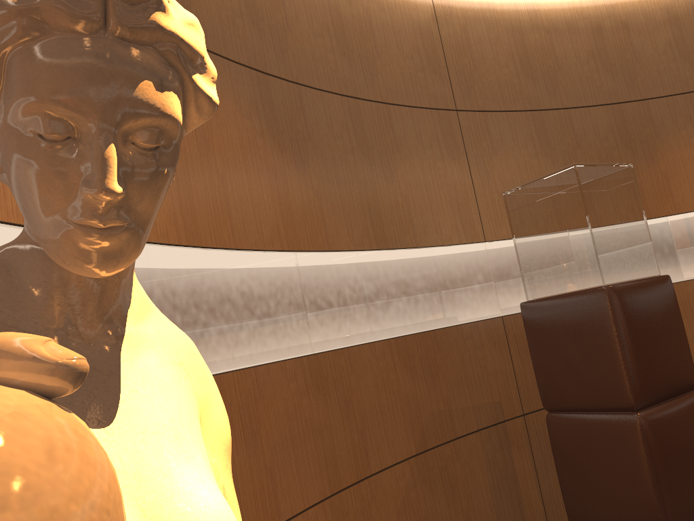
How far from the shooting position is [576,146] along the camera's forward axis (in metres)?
3.61

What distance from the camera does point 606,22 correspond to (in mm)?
3809

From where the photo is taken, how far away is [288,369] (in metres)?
2.16

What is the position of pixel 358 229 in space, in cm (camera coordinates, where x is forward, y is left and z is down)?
(268, -5, -14)

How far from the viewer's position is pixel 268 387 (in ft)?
6.72

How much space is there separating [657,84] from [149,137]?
4057mm

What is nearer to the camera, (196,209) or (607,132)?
(196,209)

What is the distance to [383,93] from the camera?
3020 mm

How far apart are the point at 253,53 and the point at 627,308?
70.2 inches

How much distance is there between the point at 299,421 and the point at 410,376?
72 cm

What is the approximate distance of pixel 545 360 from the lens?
2.57 m

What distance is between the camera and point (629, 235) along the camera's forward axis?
2507mm

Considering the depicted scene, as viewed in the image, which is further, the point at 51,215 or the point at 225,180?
the point at 225,180

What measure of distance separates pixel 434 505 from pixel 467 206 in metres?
1.49

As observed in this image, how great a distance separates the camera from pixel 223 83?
2224 mm

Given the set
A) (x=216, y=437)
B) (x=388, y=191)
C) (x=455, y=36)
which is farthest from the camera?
(x=455, y=36)

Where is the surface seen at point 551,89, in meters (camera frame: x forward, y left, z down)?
(3.63, -1.24, -1.03)

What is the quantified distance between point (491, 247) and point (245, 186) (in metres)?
1.56

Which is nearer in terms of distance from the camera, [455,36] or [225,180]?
[225,180]

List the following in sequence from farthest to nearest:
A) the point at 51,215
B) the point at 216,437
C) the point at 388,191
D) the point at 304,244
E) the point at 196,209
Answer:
1. the point at 388,191
2. the point at 304,244
3. the point at 196,209
4. the point at 216,437
5. the point at 51,215

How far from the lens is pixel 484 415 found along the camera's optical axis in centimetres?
295

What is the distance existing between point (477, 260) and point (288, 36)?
4.79 ft

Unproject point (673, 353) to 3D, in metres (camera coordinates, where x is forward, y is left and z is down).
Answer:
(2.41, -1.31, 0.37)
